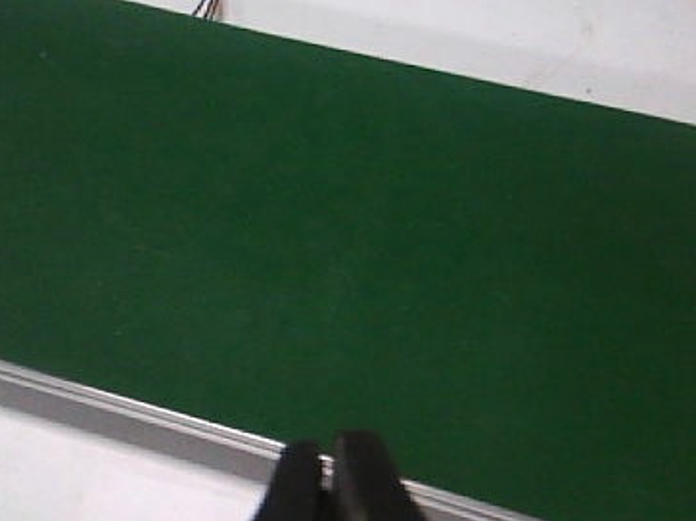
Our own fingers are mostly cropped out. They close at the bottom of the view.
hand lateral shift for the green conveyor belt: 9.2 cm right
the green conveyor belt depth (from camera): 28.9 cm
